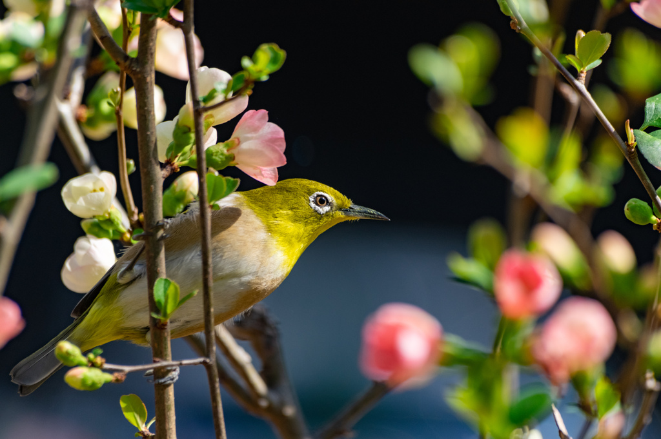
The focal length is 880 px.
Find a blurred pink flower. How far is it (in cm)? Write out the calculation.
Location: (574, 338)
Endpoints: (543, 369), (605, 309)
Apparent size = √((605 - 543)² + (369 - 309)²) = 86 px
Real size ≈ 2.2 cm
Depth = focal length × real size / apparent size = 880 × 2.2 / 86 = 22.5 cm
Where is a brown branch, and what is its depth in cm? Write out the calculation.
Location: (152, 215)
Endpoints: (142, 14), (165, 436)
Apparent size = √((165 - 142)² + (436 - 14)²) = 423 px
Real size ≈ 9.9 cm
Depth = focal length × real size / apparent size = 880 × 9.9 / 423 = 20.6 cm
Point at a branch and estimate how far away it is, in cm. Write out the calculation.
Location: (121, 135)
Endpoints: (122, 8), (133, 227)
Apparent size = √((133 - 122)² + (227 - 8)²) = 219 px
Real size ≈ 5.9 cm
Depth = focal length × real size / apparent size = 880 × 5.9 / 219 = 23.7 cm
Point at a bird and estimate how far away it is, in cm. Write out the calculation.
Location: (235, 263)
Endpoints: (10, 374), (340, 194)
Apparent size = √((340 - 10)² + (374 - 194)²) = 376 px
Real size ≈ 11.8 cm
Depth = focal length × real size / apparent size = 880 × 11.8 / 376 = 27.6 cm
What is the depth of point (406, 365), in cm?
20.3
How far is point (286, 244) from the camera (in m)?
0.290
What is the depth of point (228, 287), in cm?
26.6
